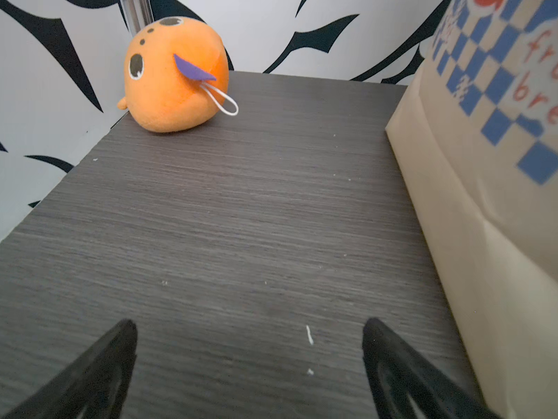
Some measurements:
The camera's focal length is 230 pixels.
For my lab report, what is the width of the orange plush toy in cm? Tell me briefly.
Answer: Something like 10.7 cm.
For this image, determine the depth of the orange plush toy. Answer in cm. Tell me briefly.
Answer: Close to 21.4 cm.
